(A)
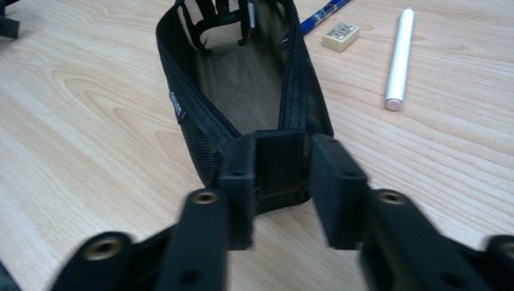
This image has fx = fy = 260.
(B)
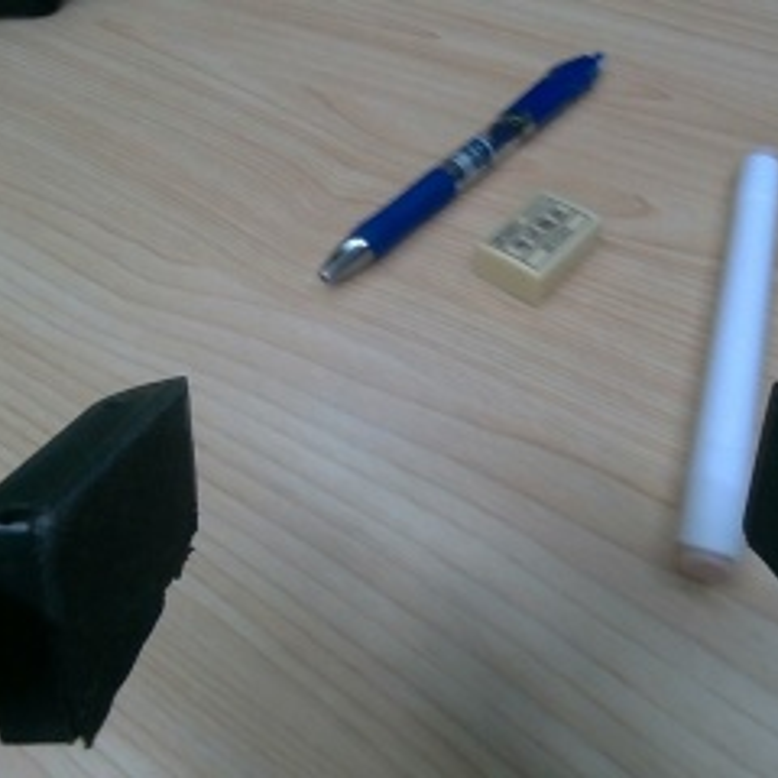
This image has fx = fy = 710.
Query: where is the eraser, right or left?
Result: right
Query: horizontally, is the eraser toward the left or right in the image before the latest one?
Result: right
